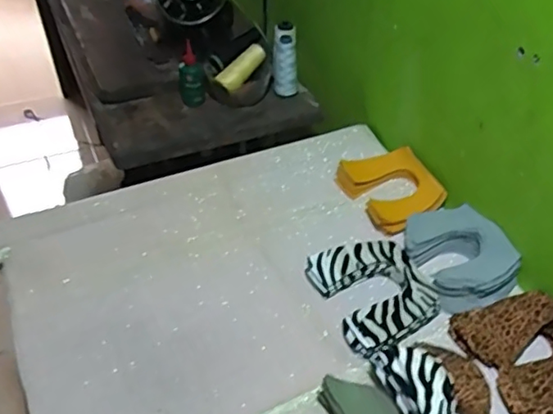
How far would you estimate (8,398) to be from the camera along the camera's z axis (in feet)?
4.838

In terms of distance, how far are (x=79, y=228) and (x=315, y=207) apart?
1.113 ft

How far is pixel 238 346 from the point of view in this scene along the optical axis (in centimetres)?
71.7

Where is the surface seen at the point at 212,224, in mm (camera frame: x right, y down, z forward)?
(-92, 25, 863)

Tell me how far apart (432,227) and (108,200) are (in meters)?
0.474

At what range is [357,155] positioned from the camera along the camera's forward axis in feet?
3.162

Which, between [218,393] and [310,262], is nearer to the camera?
[218,393]

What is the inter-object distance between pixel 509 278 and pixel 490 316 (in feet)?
0.241

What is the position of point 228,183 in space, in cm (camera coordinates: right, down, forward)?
(-7.3, -3.6, 92.0)

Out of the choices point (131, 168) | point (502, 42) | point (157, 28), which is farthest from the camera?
point (157, 28)

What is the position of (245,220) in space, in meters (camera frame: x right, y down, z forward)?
(-0.045, 0.020, 0.873)

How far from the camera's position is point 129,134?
103.1 cm

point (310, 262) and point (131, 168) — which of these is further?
point (131, 168)

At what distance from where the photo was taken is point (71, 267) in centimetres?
81.0

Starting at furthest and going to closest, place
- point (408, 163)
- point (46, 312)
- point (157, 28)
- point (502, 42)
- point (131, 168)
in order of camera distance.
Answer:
point (157, 28), point (131, 168), point (408, 163), point (46, 312), point (502, 42)

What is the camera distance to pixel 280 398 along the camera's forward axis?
2.160 ft

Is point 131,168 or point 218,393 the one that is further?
point 131,168

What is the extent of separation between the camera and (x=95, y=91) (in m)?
1.117

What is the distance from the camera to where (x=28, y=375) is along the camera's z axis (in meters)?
0.683

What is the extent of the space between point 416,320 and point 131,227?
422mm

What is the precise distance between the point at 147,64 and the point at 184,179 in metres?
0.400

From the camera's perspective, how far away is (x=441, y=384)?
1.952 ft

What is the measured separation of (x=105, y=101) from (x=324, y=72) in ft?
1.353
